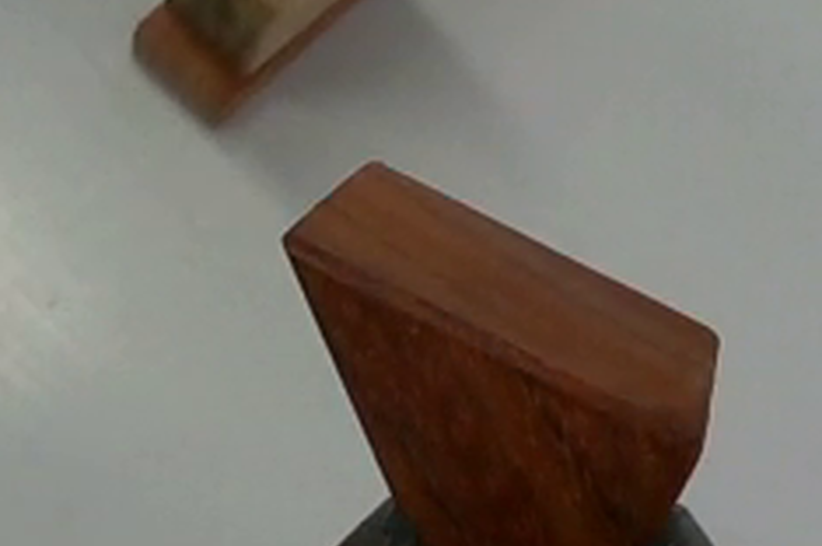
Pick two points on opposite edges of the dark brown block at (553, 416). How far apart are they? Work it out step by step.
Actual span ≈ 3.5 cm
Endpoints: (392, 487), (716, 345)
Apparent span = √((716 − 392)² + (487 − 345)²) = 354 px
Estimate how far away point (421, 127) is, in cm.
37.9
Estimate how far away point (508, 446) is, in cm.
12.5
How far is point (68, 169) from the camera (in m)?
0.342
